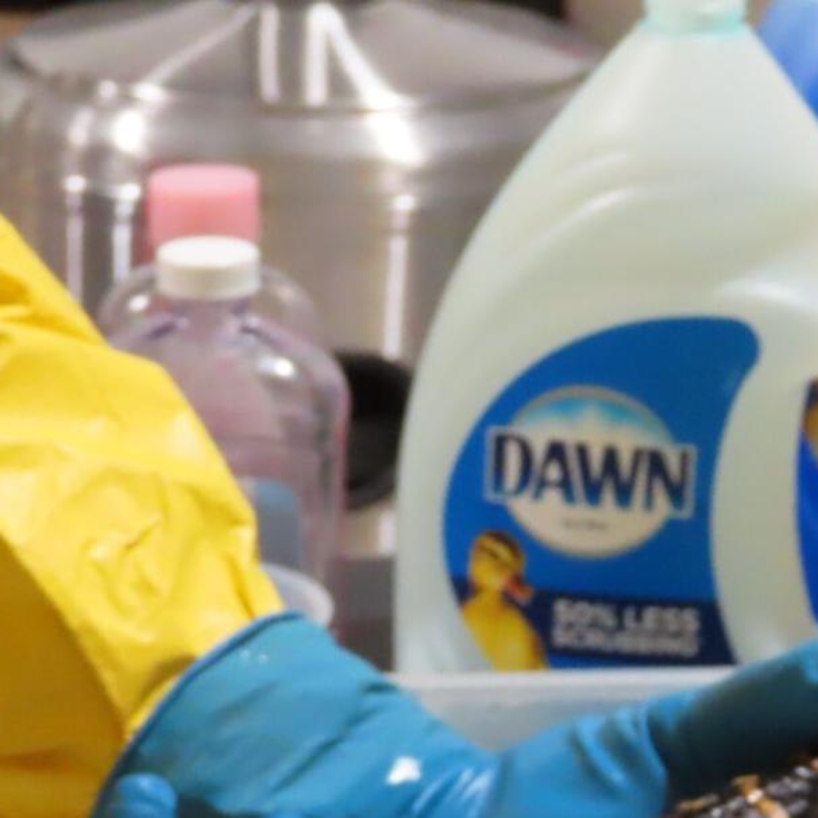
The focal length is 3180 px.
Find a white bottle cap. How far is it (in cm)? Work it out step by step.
Location: (208, 269)
Endpoints: (155, 269), (259, 267)
Apparent size = sqrt((259 - 155)^2 + (269 - 267)^2) = 104 px
Physical size ≈ 3.1 cm
Depth = focal length * physical size / apparent size = 3180 * 3.1 / 104 = 94.8 cm
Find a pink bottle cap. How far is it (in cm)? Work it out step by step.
Location: (203, 203)
Endpoints: (147, 208), (259, 200)
Apparent size = sqrt((259 - 147)^2 + (208 - 200)^2) = 112 px
Physical size ≈ 3.5 cm
Depth = focal length * physical size / apparent size = 3180 * 3.5 / 112 = 99.4 cm
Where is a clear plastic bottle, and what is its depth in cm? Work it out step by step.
Location: (253, 396)
Endpoints: (172, 240), (336, 583)
Apparent size = sqrt((336 - 172)^2 + (583 - 240)^2) = 380 px
Physical size ≈ 12.2 cm
Depth = focal length * physical size / apparent size = 3180 * 12.2 / 380 = 102.1 cm
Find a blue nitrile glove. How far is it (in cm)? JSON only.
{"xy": [521, 811], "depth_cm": 79.2}
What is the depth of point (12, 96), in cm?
111.8
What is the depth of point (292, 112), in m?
1.093
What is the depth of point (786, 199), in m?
0.902
